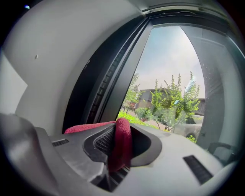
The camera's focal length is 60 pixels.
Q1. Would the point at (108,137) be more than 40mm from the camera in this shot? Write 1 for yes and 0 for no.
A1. 1

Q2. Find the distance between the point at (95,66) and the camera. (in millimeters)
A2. 119mm.

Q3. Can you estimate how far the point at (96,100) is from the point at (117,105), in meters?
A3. Straight line: 0.06m.

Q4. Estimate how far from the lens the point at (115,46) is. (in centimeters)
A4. Looks like 13cm.

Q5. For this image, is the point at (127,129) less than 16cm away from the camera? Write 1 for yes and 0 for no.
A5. 1

